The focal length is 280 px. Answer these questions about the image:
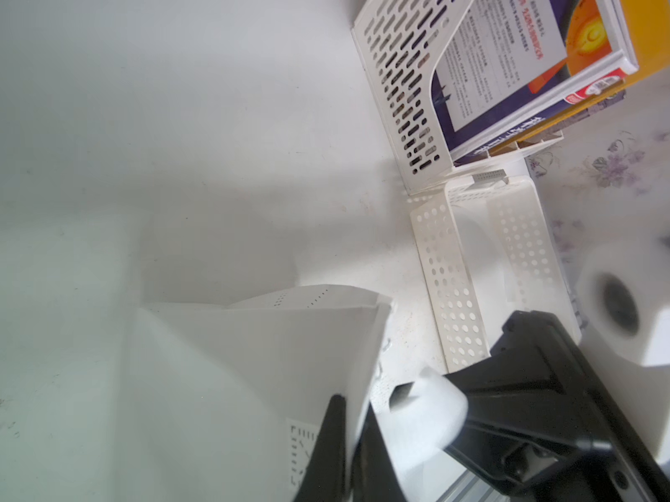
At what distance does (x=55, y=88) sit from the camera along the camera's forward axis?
10.50 inches

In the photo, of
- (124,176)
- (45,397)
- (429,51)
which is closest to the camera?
(45,397)

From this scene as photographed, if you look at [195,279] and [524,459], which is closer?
[524,459]

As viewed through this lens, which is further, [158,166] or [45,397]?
[158,166]

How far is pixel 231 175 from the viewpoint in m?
0.320

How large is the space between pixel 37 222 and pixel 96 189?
0.156 ft

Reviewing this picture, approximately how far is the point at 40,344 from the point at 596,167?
0.897 meters

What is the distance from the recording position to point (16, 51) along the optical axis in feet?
0.851

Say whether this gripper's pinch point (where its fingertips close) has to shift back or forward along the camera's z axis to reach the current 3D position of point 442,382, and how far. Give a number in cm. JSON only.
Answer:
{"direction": "forward", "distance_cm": 3.1}

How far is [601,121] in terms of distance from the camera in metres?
0.547

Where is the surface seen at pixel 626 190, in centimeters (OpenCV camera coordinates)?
(60.0, -11.7, 54.5)

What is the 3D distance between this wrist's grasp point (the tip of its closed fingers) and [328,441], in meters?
0.024

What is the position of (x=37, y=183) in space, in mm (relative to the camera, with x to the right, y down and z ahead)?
(-250, -53, 251)

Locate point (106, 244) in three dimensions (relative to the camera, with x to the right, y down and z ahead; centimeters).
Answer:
(-20.4, -0.6, 26.4)

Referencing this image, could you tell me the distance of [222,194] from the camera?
1.026 feet

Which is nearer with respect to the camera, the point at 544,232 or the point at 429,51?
the point at 429,51

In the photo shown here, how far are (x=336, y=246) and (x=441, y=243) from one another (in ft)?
0.462

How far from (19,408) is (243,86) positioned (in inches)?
13.51

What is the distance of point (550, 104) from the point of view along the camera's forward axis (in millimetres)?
265

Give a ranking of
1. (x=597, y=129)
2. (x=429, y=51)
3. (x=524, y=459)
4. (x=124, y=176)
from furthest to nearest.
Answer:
(x=597, y=129)
(x=429, y=51)
(x=124, y=176)
(x=524, y=459)

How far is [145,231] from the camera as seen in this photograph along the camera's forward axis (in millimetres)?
278

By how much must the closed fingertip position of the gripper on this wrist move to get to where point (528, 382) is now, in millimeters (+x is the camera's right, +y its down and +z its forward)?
(89, 11, 38)

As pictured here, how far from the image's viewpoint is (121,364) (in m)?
0.256

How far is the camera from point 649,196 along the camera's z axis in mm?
519

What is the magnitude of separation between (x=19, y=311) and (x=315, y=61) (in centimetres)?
39.9

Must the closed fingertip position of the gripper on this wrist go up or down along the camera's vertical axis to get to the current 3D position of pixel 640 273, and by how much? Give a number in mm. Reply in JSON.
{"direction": "up", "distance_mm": 42}
